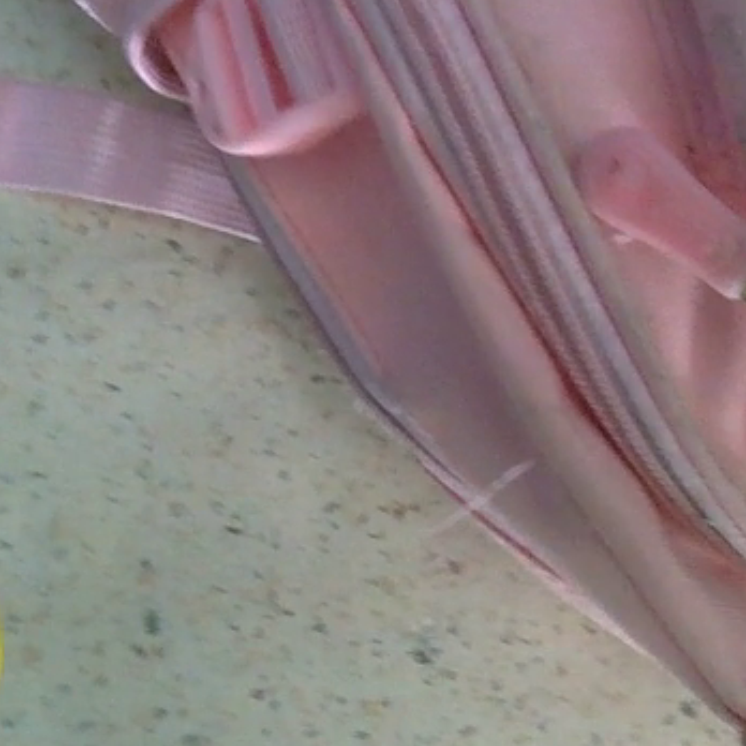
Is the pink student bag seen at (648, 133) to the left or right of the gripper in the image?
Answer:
right
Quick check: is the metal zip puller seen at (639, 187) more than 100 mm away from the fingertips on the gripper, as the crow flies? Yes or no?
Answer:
no
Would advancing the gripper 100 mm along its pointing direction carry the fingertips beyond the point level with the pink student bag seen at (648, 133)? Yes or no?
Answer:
yes
